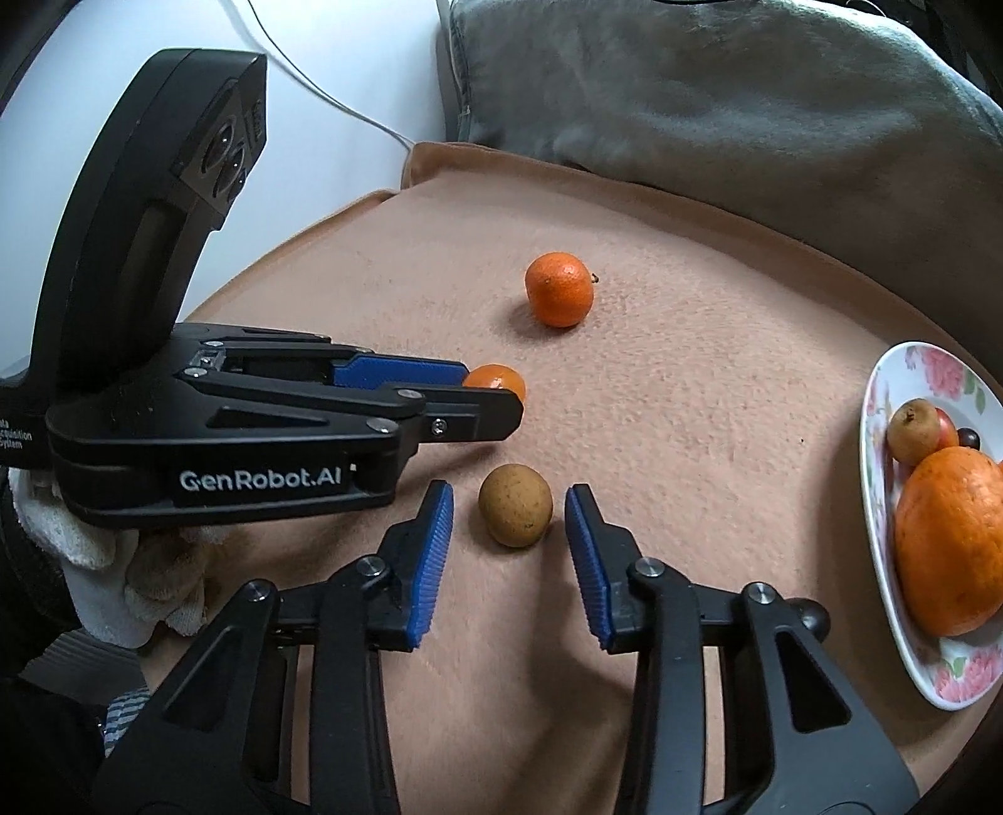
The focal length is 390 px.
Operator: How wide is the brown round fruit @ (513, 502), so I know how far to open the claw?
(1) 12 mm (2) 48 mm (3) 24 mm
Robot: (3)
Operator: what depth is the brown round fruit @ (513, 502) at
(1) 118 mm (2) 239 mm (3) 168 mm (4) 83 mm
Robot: (1)
